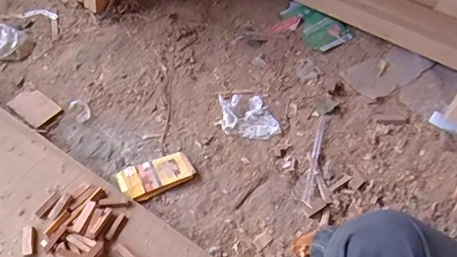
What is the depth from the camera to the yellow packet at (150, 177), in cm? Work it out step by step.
Edge pixels: (121, 190), (188, 159)
Real span across the view ≈ 12.8 cm
Span in the image = sqrt((188 - 121)^2 + (190 - 159)^2) = 74 px
Focal length ≈ 450 px
Depth = focal length * real span / span in the image = 450 * 12.8 / 74 = 77.8 cm
